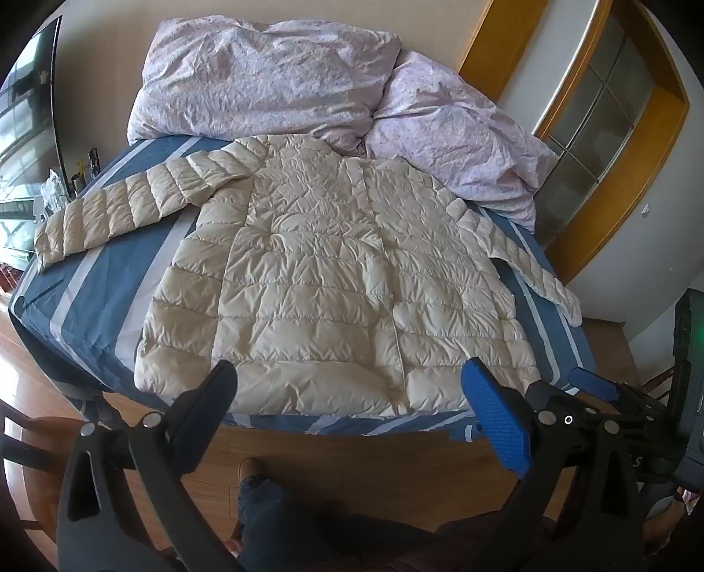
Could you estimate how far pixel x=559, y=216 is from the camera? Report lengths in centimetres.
129.0 centimetres
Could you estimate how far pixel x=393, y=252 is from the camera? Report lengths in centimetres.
39.9 centimetres
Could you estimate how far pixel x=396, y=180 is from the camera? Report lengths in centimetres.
57.5 centimetres
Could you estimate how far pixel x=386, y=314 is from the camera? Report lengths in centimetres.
33.9 centimetres
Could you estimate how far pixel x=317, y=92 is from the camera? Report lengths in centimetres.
49.9 centimetres
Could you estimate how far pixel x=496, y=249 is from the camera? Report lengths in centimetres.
50.3 centimetres
